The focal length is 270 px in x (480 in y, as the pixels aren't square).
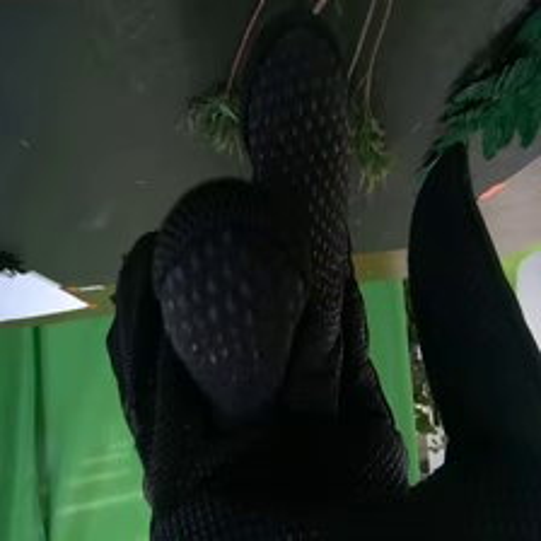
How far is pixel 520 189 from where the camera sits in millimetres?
261

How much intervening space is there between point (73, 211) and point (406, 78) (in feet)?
0.706

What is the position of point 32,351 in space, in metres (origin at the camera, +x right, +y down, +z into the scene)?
(-1.024, 0.198, 1.151)

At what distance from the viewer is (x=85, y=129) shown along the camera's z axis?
13.7 centimetres

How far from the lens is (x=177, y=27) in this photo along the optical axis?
0.106m

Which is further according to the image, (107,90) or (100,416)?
(100,416)

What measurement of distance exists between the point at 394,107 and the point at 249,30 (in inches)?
3.47

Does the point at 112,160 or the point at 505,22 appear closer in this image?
the point at 505,22

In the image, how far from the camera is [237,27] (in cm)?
11.0

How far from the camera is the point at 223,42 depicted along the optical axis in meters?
0.114

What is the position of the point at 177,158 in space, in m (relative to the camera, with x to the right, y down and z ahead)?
(-0.057, -0.037, 0.163)

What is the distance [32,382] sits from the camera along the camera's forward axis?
113.5 cm

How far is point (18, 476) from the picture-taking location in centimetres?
108.5

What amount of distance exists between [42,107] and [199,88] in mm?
71

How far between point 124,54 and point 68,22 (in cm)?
1.8

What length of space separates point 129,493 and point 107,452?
5.34 inches

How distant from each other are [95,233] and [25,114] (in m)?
0.098

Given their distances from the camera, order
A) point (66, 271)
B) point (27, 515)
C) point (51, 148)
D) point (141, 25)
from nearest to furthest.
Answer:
point (141, 25) < point (51, 148) < point (66, 271) < point (27, 515)

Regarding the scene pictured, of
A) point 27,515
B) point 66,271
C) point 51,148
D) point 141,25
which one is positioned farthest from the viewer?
point 27,515

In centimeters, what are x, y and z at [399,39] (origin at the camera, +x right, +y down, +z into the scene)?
(5.7, -5.8, 12.1)

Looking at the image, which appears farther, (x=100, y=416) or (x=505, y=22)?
(x=100, y=416)

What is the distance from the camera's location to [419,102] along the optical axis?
152mm

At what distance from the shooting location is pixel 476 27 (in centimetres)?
12.1
